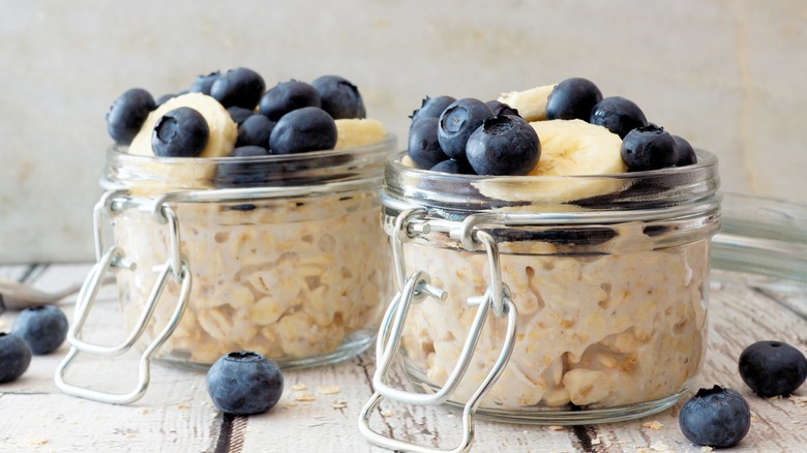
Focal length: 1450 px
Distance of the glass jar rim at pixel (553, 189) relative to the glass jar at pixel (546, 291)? Measured point to point, the glass jar at pixel (546, 291) and the glass jar rim at pixel (553, 189) are 2.5 cm apart.
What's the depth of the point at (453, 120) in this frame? The distance from the camera to the point at (453, 120) is 35.3 cm.
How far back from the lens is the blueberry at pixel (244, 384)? The image puts the blueberry at pixel (244, 384) at a depth of 36.6 cm.
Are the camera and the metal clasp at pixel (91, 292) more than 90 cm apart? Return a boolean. False
